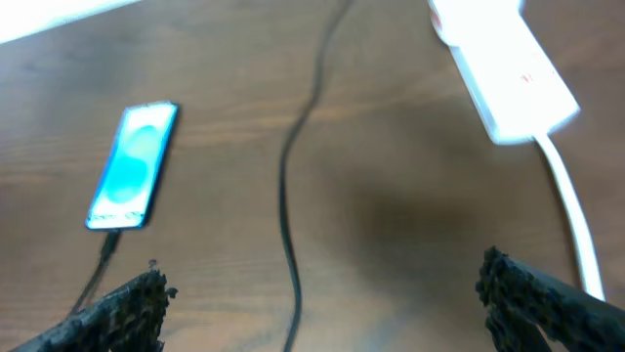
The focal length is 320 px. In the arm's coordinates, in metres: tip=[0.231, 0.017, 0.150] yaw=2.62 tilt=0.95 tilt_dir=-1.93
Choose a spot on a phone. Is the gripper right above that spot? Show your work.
Phone: at (122, 198)
Going straight down, the gripper lands at: (359, 324)
Gap right in the image ≈ -0.238 m
Gap up in the image ≈ 0.121 m
Image right, in the arm's axes = (cos(yaw), sin(yaw)) = (cos(2.62), sin(2.62)) = (-0.867, 0.498)
Image up, in the arm's axes = (-sin(yaw), cos(yaw)) = (-0.498, -0.867)
Move = gap right × image right + gap up × image up = -0.238 × (-0.867, 0.498) + 0.121 × (-0.498, -0.867) = (0.146, -0.223) m
Goal = tip + move = (0.231, 0.017) + (0.146, -0.223) = (0.377, -0.206) m
Distance to move = √(0.146² + (-0.223)²) = 0.267 m
Lined up (within 0.02 m)? 0.267 ≥ 0.02, so no
